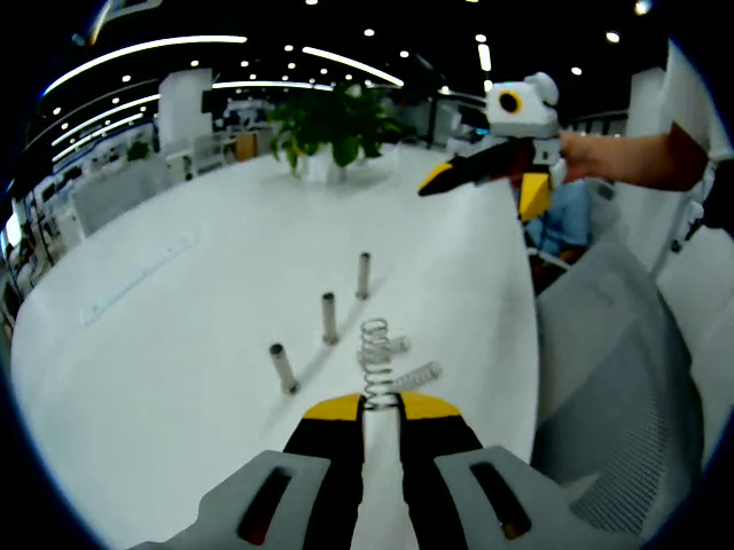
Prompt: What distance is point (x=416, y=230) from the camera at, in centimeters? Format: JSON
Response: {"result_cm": 45.3}

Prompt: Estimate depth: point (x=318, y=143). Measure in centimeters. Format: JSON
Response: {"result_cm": 55.7}

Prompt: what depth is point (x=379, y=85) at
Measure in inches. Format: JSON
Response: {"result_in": 171.5}

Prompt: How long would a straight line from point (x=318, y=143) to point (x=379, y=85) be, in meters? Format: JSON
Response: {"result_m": 5.688}

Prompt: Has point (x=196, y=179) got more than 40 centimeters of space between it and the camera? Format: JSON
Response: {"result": true}

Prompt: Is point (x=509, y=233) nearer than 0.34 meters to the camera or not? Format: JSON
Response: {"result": false}

